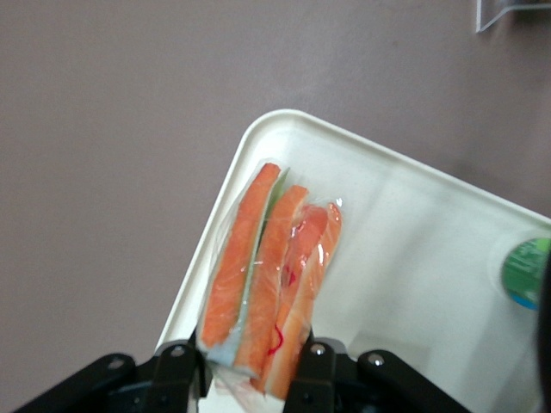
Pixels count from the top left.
Operator: Between the sandwich near (x=271, y=275) and pixel (x=49, y=270), which is further from where the shot was taken? Answer in a sentence.
Robot: Pixel (x=49, y=270) is further.
Operator: Estimate the real-world distance between the sandwich near (x=271, y=275) and pixel (x=315, y=169). Give it in inches. Tell me briefly.
Robot: ~5 inches
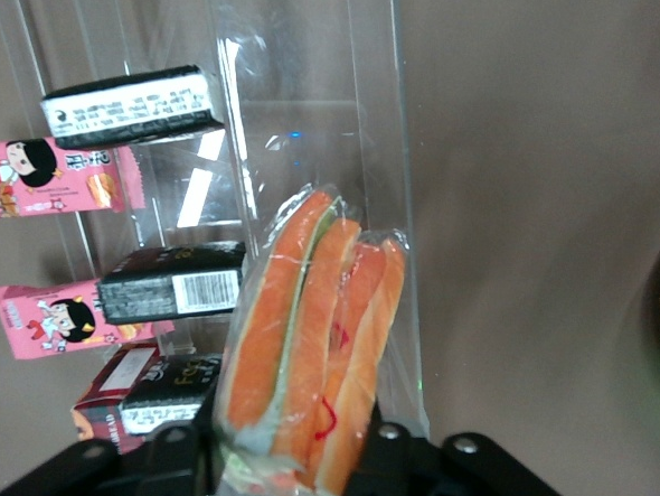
Operator: Between the wrap near (x=308, y=345) and pixel (x=266, y=176), which is further from where the shot was taken? Answer in a sentence.
Robot: Pixel (x=266, y=176) is further.
Operator: Estimate the real-world distance between pixel (x=139, y=112) and pixel (x=322, y=410). Give it in inches. Tell me briefly.
Robot: ~6 inches
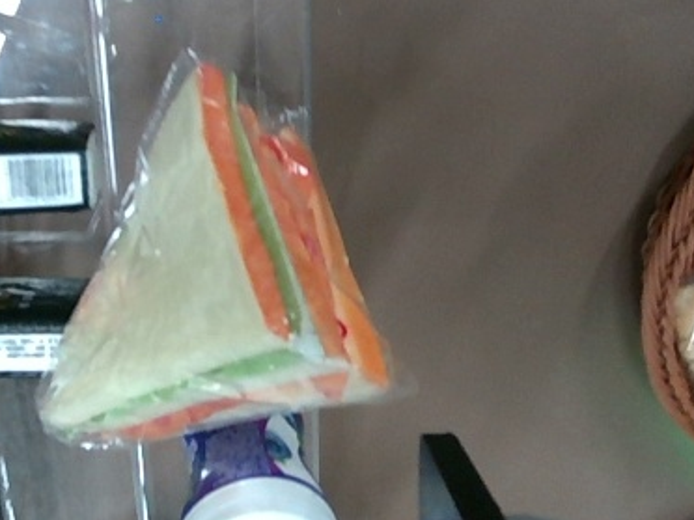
Operator: Between pixel (x=618, y=437) and the sandwich near (x=217, y=289), which is further from where the shot was taken? Answer in a sentence.
Robot: Pixel (x=618, y=437) is further.
Operator: Estimate the real-world distance between the sandwich near (x=217, y=289) and pixel (x=286, y=105). Give it in inches. Tell me briefly.
Robot: ~10 inches
